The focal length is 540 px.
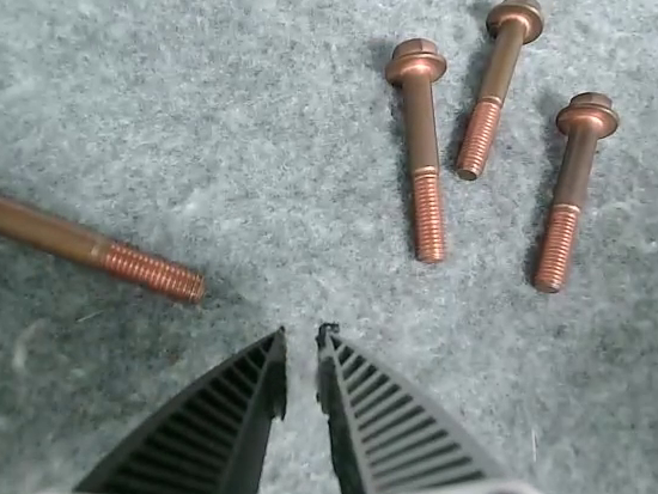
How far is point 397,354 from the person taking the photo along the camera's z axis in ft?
0.531

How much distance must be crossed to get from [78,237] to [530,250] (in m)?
0.140

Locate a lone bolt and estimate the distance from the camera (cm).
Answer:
[69, 230], 14.3 cm

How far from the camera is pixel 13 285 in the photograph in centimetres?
14.0

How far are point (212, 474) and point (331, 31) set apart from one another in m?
0.150

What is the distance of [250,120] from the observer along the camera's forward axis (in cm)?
17.0

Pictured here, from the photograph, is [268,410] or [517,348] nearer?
[268,410]

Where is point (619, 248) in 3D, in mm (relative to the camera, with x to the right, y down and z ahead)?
(102, 0, 192)

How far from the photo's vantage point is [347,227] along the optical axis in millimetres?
169

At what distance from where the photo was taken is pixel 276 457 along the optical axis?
0.146 meters

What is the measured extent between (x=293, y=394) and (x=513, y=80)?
0.449 feet

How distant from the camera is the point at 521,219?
185 millimetres

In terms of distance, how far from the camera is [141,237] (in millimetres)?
152

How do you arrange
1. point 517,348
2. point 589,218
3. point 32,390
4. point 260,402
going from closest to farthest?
1. point 260,402
2. point 32,390
3. point 517,348
4. point 589,218

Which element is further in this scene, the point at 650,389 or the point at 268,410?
the point at 650,389

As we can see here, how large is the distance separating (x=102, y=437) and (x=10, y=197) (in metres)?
0.068

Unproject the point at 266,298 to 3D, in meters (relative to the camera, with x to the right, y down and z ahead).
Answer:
(-0.018, 0.015, 0.156)

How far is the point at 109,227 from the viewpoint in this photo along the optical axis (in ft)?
0.494
